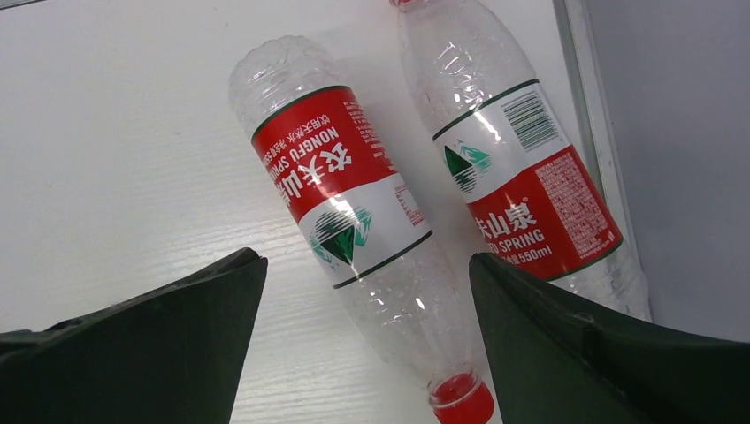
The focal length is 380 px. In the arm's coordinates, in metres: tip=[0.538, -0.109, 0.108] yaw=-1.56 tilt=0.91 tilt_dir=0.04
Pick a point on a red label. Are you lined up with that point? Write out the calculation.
Red label: at (316, 143)
Where the gripper would land if lowered vertically: (369, 251)
Offset right in the image ≈ -0.026 m
Offset up in the image ≈ 0.051 m
Image right, in the arm's axes = (cos(yaw), sin(yaw)) = (cos(-1.56), sin(-1.56)) = (0.011, -1.000)
Image up, in the arm's axes = (-sin(yaw), cos(yaw)) = (1.000, 0.011)
Move = offset right × image right + offset up × image up = -0.026 × (0.011, -1.000) + 0.051 × (1.000, 0.011) = (0.051, 0.027) m
Target = tip + move = (0.538, -0.109) + (0.051, 0.027) = (0.589, -0.082) m
Distance to move = √(0.051² + 0.027²) = 0.058 m
Lined up (within 0.02 m)? 0.058 ≥ 0.02, so no
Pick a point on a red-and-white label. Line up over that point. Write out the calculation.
Red-and-white label: at (542, 218)
Where the gripper would land if lowered vertically: (369, 251)
Offset right in the image ≈ 0.081 m
Offset up in the image ≈ 0.015 m
Image right, in the arm's axes = (cos(yaw), sin(yaw)) = (cos(-1.56), sin(-1.56)) = (0.011, -1.000)
Image up, in the arm's axes = (-sin(yaw), cos(yaw)) = (1.000, 0.011)
Move = offset right × image right + offset up × image up = 0.081 × (0.011, -1.000) + 0.015 × (1.000, 0.011) = (0.016, -0.081) m
Target = tip + move = (0.538, -0.109) + (0.016, -0.081) = (0.554, -0.190) m
Distance to move = √(0.016² + (-0.081)²) = 0.083 m
Lined up before the move (within 0.02 m)? 0.083 ≥ 0.02, so no
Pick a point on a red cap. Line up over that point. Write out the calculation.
Red cap: at (462, 393)
Where the gripper would land if lowered vertically: (369, 251)
Offset right in the image ≈ 0.048 m
Offset up in the image ≈ -0.078 m
Image right, in the arm's axes = (cos(yaw), sin(yaw)) = (cos(-1.56), sin(-1.56)) = (0.011, -1.000)
Image up, in the arm's axes = (-sin(yaw), cos(yaw)) = (1.000, 0.011)
Move = offset right × image right + offset up × image up = 0.048 × (0.011, -1.000) + (-0.078) × (1.000, 0.011) = (-0.077, -0.049) m
Target = tip + move = (0.538, -0.109) + (-0.077, -0.049) = (0.461, -0.158) m
Distance to move = √((-0.077)² + (-0.049)²) = 0.091 m
Lined up before the move (within 0.02 m)? 0.091 ≥ 0.02, so no
